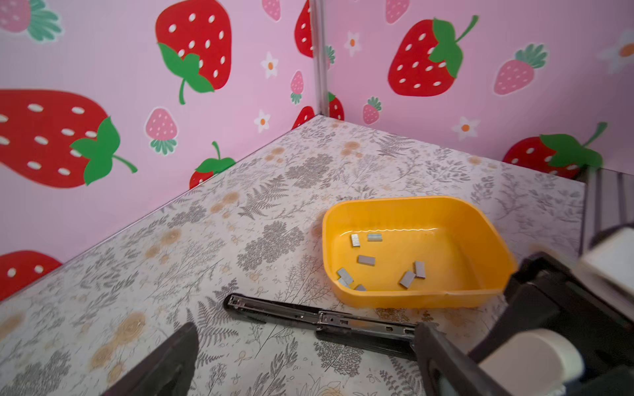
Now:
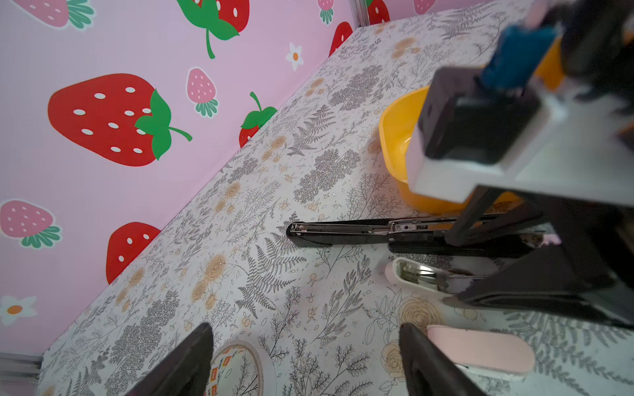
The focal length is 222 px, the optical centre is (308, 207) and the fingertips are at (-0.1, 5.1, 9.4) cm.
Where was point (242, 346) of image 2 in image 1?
out of view
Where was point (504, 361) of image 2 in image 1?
out of view
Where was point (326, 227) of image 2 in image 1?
[263, 305]
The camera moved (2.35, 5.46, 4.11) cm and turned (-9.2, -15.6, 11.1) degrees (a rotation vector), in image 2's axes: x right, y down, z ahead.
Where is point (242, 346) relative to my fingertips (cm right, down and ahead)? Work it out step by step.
Match in image 1: out of view, so can't triangulate
Depth ≈ 25.7 cm
Right of the camera ≈ -7.6 cm
Down from the camera ≈ 15.0 cm
Offset = (right, down, depth) − fingertips = (-7.6, 15.0, 25.7) − (-0.1, 5.1, 9.4) = (-7.5, 9.9, 16.3) cm
Between the fingers? no
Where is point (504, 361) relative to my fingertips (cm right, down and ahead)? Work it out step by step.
Match in image 1: out of view, so can't triangulate
Depth ≈ 15.2 cm
Right of the camera ≈ 13.5 cm
Down from the camera ≈ 9.9 cm
Offset = (right, down, depth) − fingertips = (13.5, 9.9, 15.2) − (-0.1, 5.1, 9.4) = (13.6, 4.8, 5.8) cm
Between the fingers? no
